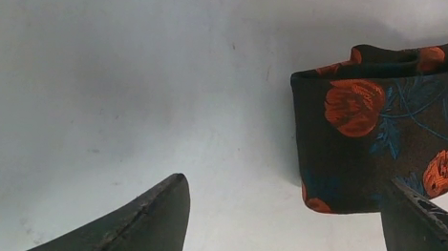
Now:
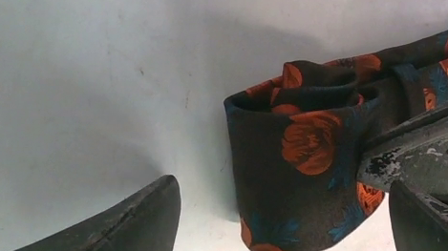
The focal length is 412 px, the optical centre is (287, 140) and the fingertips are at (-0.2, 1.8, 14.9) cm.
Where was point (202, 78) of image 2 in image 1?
[282, 56]
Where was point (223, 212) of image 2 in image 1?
[290, 176]
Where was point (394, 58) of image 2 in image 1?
out of view
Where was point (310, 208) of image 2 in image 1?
[354, 169]
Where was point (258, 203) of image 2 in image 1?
[308, 161]
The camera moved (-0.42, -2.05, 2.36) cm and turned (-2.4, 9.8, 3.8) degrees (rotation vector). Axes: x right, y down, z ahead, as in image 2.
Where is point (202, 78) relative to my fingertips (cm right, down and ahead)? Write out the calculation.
Same point in image 1: (282, 56)
Lens distortion: small
Without the rotation = (282, 56) rotated by (2.4, -9.8, -3.8) degrees = (204, 39)
Shift in y = 39 - 78 = -39 px
Pixels from centre = 39 - 140 = -101 px
Depth = (focal length × move down - pixels from centre × move ahead) / shift = (412 × (-2.05) - (-101) × 2.36) / (-39) = (-844.6 - (-238.36)) / (-39) = -606.24 / (-39) = 15.5 cm
Right of the camera = (x - centre x) × depth / focal length = (202 - 287) × 15.5 / 412 = -3.2 cm
Down from the camera = (y - centre y) × depth / focal length = (78 - 140) × 15.5 / 412 = -2.3 cm
Offset = (right, down, depth) - fingertips = (-3.2, -2.3, 15.5) - (-0.2, 1.8, 14.9) = (-3.0, -4.1, 0.6) cm
Between the fingers? no
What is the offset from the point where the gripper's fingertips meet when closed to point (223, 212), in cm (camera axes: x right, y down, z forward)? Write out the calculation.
Same point in image 1: (290, 176)
Lens distortion: small
Without the rotation = (290, 176) rotated by (2.4, -9.8, -3.8) degrees = (221, 161)
Shift in y = 161 - 212 = -51 px
Pixels from centre = 161 - 140 = 21 px
Depth = (focal length × move down - pixels from centre × move ahead) / shift = (412 × (-2.05) - 21 × 2.36) / (-51) = (-844.6 - 49.56) / (-51) = -894.16 / (-51) = 17.5 cm
Right of the camera = (x - centre x) × depth / focal length = (223 - 287) × 17.5 / 412 = -2.7 cm
Down from the camera = (y - centre y) × depth / focal length = (212 - 140) × 17.5 / 412 = 3.1 cm
Offset = (right, down, depth) - fingertips = (-2.7, 3.1, 17.5) - (-0.2, 1.8, 14.9) = (-2.5, 1.3, 2.6) cm
Between the fingers? no
